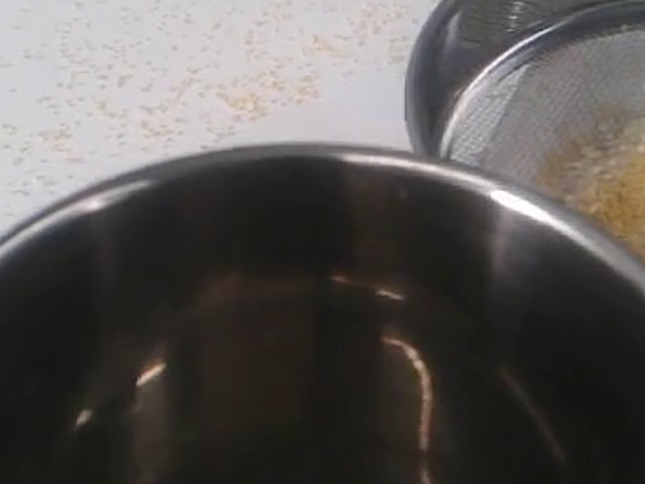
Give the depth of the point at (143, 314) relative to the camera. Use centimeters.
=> 11.4 centimeters
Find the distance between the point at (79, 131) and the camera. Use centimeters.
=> 37.0 centimeters
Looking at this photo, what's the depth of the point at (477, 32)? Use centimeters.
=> 31.2 centimeters
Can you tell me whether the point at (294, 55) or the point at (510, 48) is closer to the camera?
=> the point at (510, 48)
